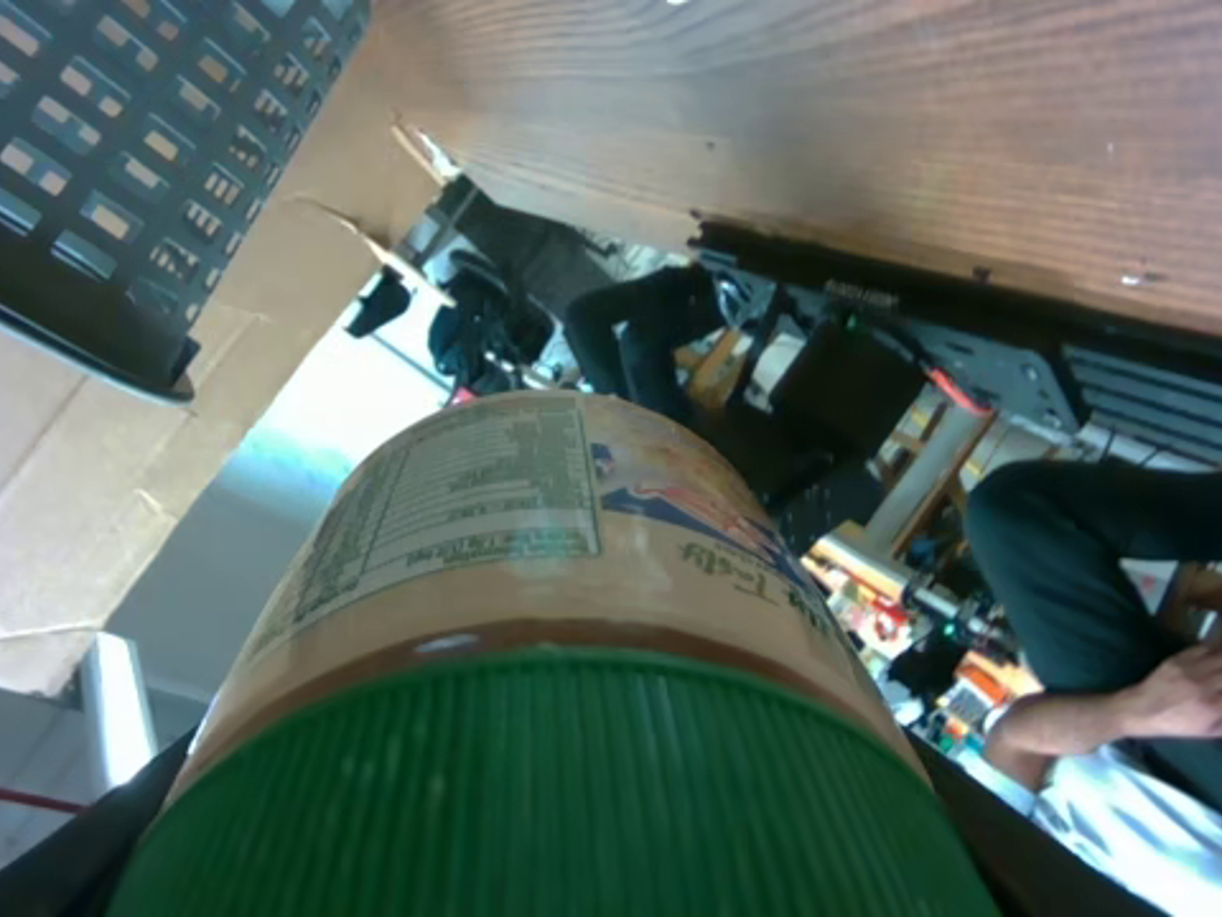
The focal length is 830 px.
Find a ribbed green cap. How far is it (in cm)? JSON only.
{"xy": [530, 780], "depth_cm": 5.5}
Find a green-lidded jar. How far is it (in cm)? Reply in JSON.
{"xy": [548, 722], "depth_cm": 5.8}
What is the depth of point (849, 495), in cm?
44.8
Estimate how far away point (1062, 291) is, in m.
0.340
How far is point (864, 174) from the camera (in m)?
0.363
